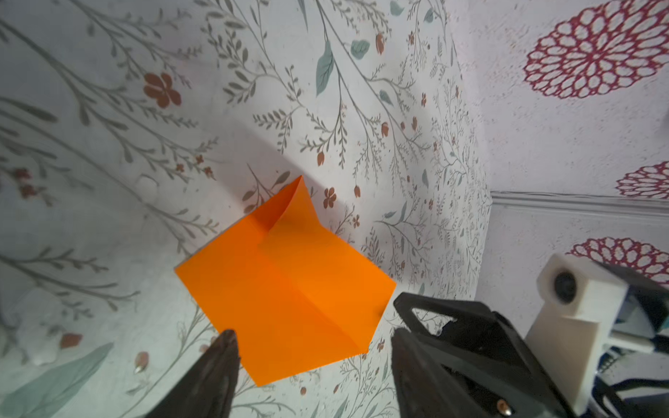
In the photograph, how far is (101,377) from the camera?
0.317 feet

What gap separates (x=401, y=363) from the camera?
88 mm

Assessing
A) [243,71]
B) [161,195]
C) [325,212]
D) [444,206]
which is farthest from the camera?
[444,206]

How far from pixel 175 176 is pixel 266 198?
53 millimetres

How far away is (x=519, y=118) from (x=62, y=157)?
70.2cm

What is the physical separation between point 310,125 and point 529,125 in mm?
595

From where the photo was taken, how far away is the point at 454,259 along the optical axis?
52.2 centimetres

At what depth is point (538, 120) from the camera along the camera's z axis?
0.538 m

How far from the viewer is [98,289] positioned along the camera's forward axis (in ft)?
0.304

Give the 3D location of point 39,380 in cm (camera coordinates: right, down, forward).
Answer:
(-11.0, 6.0, 8.2)

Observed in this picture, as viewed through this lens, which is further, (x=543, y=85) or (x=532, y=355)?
(x=543, y=85)

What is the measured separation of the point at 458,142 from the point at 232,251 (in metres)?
0.457

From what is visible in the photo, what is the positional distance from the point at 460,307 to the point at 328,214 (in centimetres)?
13.2

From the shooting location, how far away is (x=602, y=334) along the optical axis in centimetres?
15.7

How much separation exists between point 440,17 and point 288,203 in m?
0.353

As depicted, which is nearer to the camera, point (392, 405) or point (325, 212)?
point (325, 212)

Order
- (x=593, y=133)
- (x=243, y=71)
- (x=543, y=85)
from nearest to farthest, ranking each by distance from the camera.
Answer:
(x=243, y=71)
(x=543, y=85)
(x=593, y=133)

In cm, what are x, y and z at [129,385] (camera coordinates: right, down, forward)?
(-9.4, 7.6, 10.5)

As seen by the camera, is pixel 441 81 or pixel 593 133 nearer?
pixel 441 81

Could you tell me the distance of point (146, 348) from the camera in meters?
0.108

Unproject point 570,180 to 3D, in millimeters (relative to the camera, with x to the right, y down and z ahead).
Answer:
(610, -71, 673)

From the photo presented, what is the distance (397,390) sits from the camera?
0.093m

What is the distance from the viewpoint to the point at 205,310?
128 mm
